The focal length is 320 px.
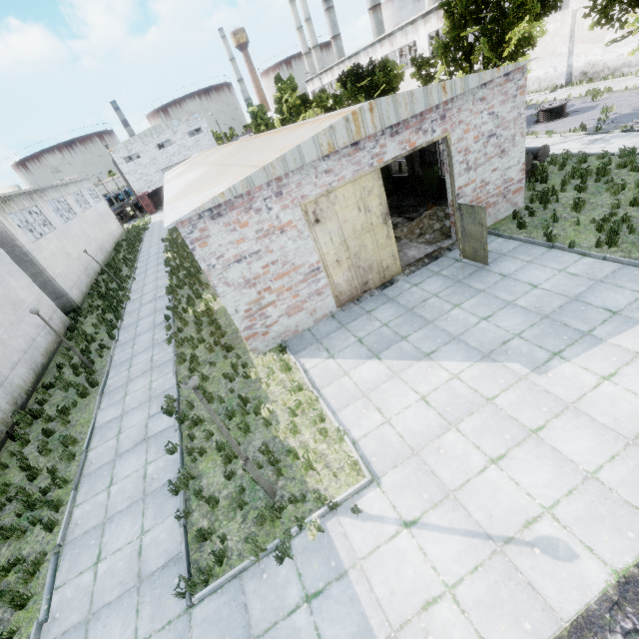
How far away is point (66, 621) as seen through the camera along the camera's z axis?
20.4 feet

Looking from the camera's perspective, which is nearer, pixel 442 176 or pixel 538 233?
pixel 538 233

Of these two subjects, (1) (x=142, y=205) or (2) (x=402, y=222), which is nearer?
(2) (x=402, y=222)

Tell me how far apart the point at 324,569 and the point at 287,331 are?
23.1 ft

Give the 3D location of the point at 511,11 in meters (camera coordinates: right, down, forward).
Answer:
(9.00, -14.42, 14.96)

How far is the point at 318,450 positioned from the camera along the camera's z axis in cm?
737

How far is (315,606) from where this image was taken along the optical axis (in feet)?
16.8

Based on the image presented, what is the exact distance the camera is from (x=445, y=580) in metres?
4.85

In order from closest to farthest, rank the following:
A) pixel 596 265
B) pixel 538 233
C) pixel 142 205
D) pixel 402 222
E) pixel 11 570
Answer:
pixel 11 570
pixel 596 265
pixel 538 233
pixel 402 222
pixel 142 205

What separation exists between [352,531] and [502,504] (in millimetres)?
2618

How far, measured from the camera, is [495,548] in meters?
4.96

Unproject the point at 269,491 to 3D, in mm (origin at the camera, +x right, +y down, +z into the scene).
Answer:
(-1052, 3592, 6664)

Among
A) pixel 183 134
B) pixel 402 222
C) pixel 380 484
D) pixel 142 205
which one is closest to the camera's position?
pixel 380 484

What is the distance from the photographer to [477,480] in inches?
228

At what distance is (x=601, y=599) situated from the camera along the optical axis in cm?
420

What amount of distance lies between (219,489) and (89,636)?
10.1 feet

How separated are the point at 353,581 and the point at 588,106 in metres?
30.4

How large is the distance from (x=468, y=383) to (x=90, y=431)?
11.8 m

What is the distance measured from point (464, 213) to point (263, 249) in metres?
6.60

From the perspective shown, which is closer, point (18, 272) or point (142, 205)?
point (18, 272)

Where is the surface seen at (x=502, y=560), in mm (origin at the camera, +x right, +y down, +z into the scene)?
(2764, 3638, 4820)

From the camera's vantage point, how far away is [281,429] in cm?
785

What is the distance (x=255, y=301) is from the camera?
10.3 meters
